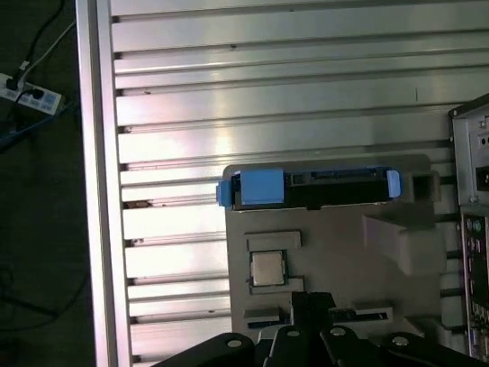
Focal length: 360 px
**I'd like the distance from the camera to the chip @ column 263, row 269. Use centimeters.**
about 35.7 cm

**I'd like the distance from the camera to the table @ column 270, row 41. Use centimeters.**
about 38.7 cm

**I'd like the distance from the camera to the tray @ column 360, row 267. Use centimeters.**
about 36.8 cm

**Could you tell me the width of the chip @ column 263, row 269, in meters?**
about 0.033 m

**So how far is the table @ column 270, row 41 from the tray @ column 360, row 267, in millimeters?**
about 258 mm

